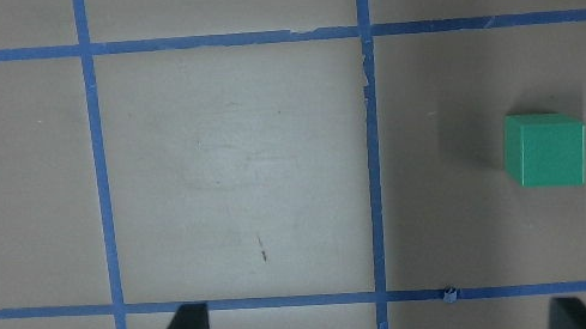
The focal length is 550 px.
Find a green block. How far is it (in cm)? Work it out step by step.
Pixel: (545, 144)
Endpoints: (505, 150), (585, 150)
Apparent span = 585 - 505 = 80 px
Real span ≈ 6.1 cm
Depth = focal length · real span / apparent span = 550 · 6.1 / 80 = 41.9 cm
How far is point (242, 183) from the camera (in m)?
0.489
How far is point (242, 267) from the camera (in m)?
0.501
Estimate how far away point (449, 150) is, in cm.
47.7
